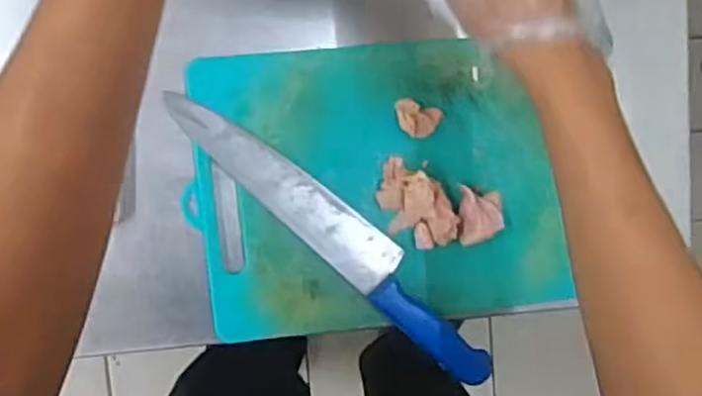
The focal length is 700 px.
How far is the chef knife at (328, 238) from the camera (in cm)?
61.1
